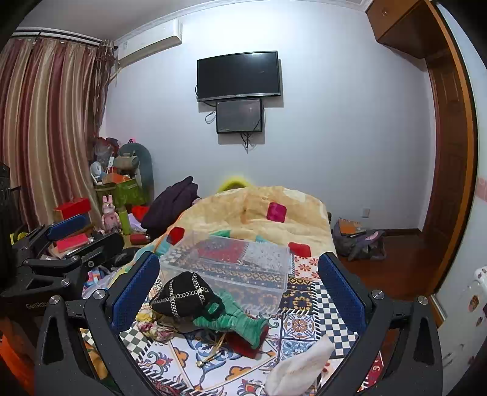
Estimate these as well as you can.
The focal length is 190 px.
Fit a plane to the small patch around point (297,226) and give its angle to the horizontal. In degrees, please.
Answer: 15
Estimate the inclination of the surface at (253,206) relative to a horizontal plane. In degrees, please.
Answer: 43
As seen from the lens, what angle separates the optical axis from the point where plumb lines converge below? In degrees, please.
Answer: 72
